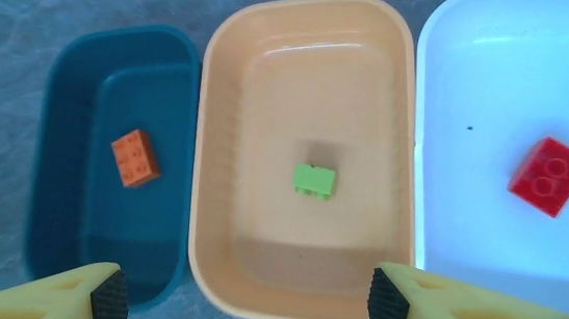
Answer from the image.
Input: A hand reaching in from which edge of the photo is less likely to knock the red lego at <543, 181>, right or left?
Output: left
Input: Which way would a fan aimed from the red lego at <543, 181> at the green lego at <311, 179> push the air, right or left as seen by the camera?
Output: left
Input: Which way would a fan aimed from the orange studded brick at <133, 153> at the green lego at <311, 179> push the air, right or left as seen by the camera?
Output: right
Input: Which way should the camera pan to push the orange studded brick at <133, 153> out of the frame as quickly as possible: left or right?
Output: right
